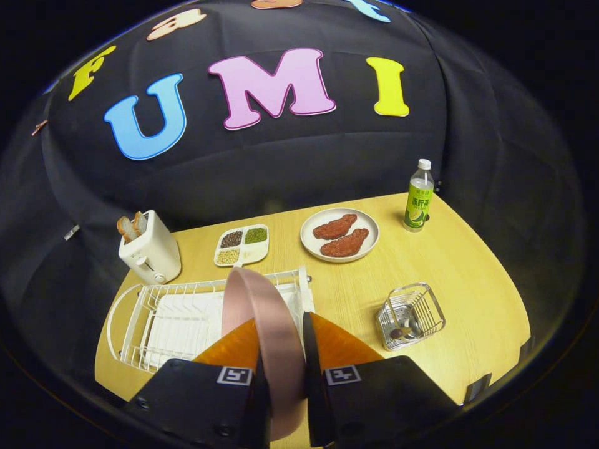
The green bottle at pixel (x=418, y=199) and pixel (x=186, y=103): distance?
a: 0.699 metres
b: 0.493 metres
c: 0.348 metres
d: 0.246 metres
a

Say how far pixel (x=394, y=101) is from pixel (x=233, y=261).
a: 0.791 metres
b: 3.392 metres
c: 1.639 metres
a

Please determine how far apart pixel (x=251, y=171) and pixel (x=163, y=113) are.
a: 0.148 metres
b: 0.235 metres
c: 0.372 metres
c

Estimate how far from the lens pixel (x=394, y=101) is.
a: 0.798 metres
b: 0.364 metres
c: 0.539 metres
c

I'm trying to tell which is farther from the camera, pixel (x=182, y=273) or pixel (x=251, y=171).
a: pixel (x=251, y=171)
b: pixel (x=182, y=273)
a

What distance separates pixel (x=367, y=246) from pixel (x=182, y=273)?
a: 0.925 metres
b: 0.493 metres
b

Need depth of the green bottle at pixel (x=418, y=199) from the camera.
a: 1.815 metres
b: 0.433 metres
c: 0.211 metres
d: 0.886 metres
b

